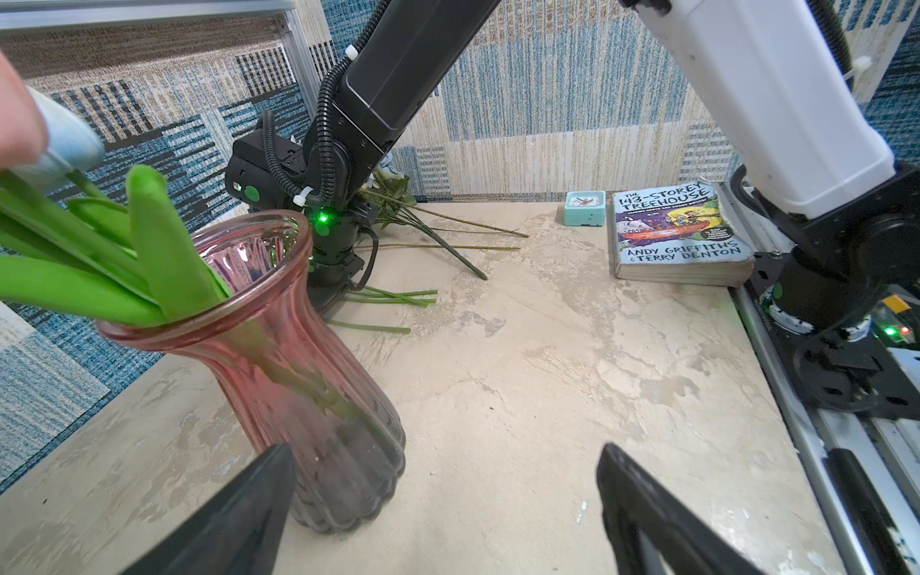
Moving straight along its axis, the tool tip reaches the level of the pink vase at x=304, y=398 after 0.080m.
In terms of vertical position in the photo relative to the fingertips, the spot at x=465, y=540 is further down.
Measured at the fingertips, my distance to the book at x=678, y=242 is 0.444m.
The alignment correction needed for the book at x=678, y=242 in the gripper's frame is 0.305m right and 0.057m down.
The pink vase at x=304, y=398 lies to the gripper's left.
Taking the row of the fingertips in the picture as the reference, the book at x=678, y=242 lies above it.
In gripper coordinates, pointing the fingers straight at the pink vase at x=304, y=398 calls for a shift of 0.079m left and 0.056m down.
